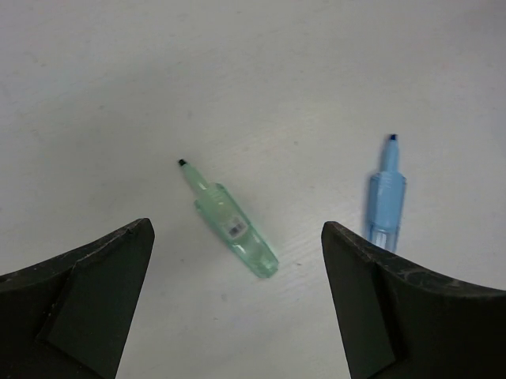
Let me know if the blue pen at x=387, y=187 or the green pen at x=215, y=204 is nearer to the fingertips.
the green pen
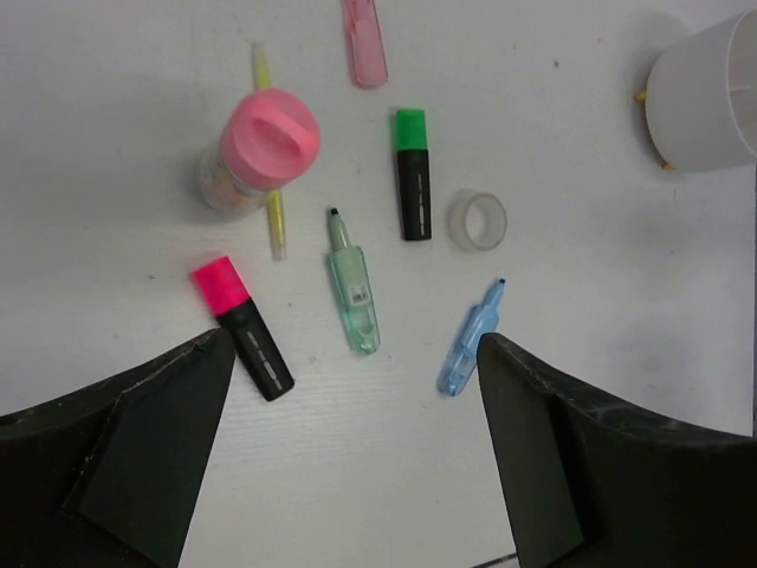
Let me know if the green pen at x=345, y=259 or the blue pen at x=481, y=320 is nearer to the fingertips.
the green pen
